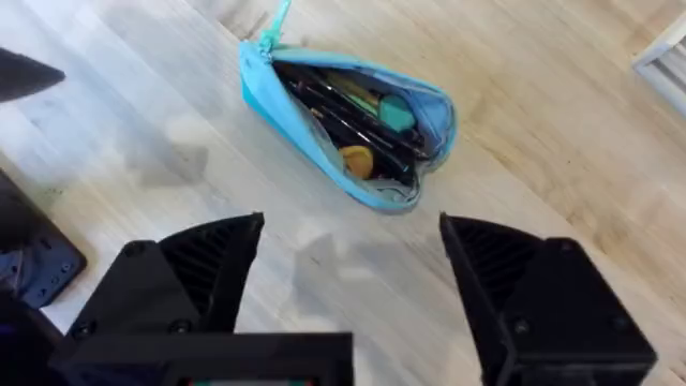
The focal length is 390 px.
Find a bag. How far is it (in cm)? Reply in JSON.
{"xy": [387, 194], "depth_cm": 35.7}
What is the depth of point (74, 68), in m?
0.45
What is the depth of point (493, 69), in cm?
43.4
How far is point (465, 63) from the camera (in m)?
0.44
